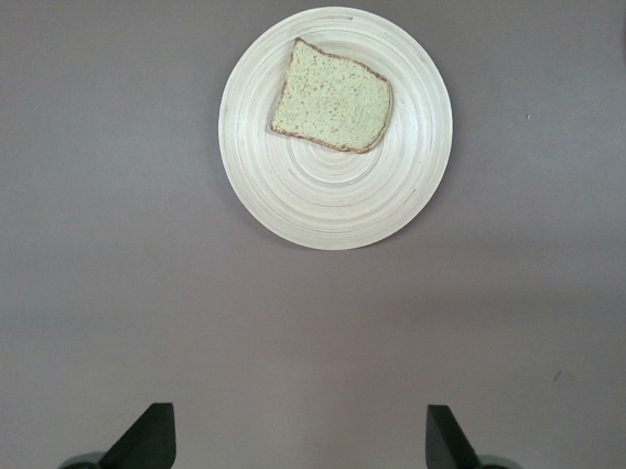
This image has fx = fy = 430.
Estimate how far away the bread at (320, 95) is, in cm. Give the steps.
Real span ≈ 14.2 cm
Endpoints: (283, 84), (389, 115)
Apparent span = √((389 - 283)² + (115 - 84)²) = 110 px
Depth = focal length · real span / apparent span = 430 · 14.2 / 110 = 55.5 cm
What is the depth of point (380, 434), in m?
0.66
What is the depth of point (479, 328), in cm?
62.6
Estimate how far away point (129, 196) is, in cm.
61.8
